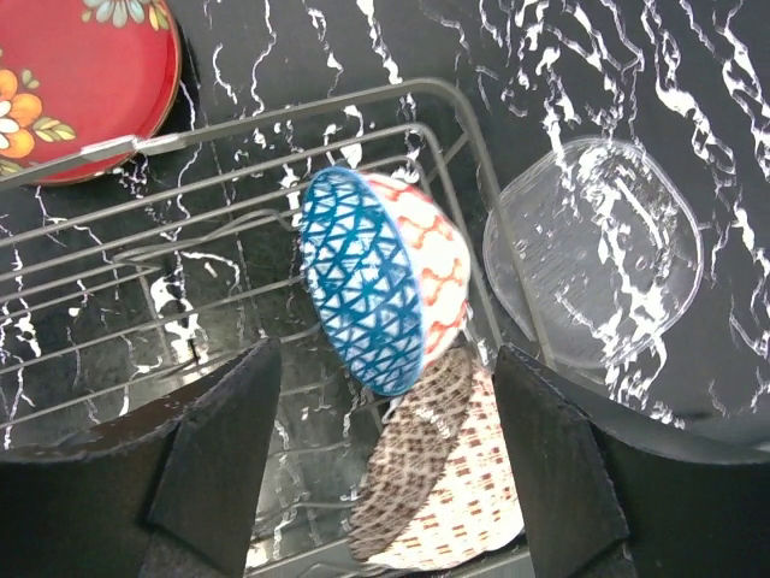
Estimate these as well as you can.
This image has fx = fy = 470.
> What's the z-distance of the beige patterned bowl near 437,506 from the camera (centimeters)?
19.1 centimeters
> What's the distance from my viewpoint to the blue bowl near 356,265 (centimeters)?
19.8 centimeters
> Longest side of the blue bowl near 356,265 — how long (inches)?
4.4 inches
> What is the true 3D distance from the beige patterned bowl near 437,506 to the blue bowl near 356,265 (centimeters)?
10.4 centimeters
